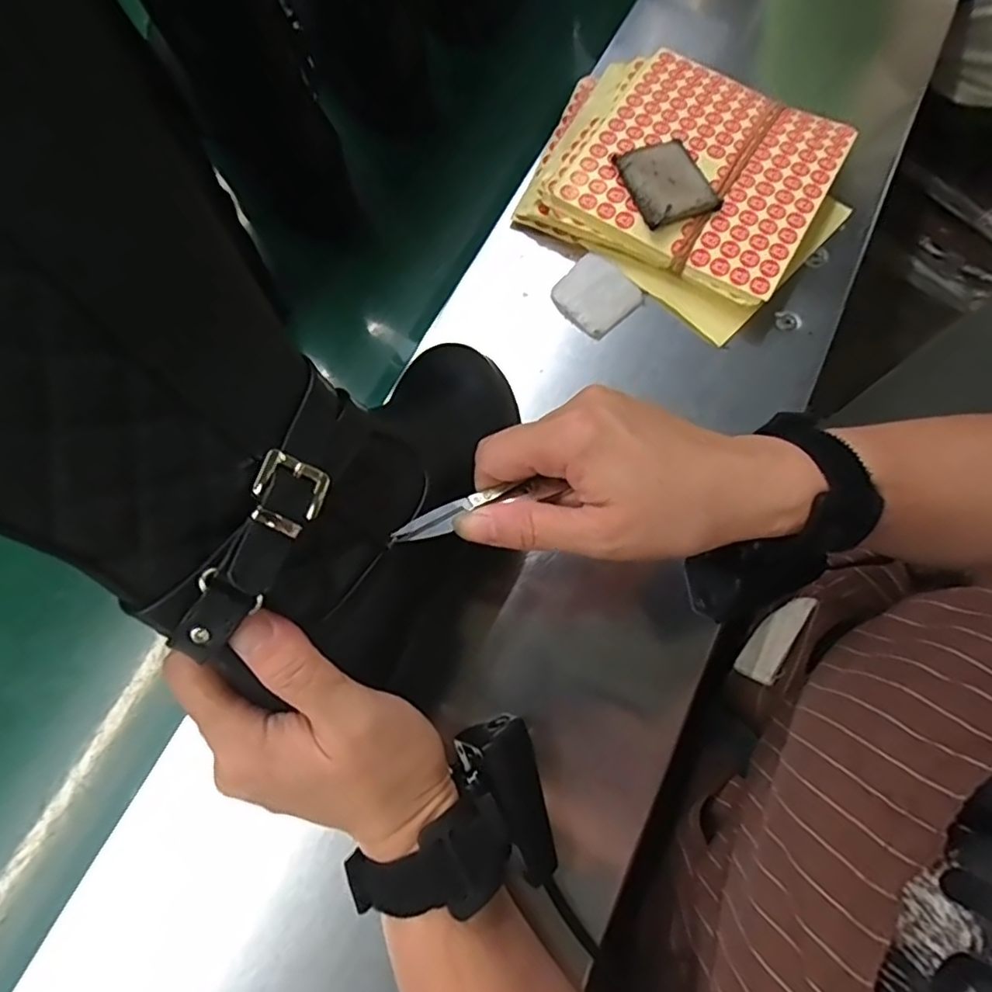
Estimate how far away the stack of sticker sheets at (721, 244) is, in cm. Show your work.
Edges: (579, 81), (832, 235)
Actual size: about 20.9 cm
Apparent size = sqrt((832 - 579)^2 + (235 - 81)^2) = 296 px
Focal length: about 610 px
Distance from the camera = focal length * actual size / apparent size = 610 * 20.9 / 296 = 43.1 cm
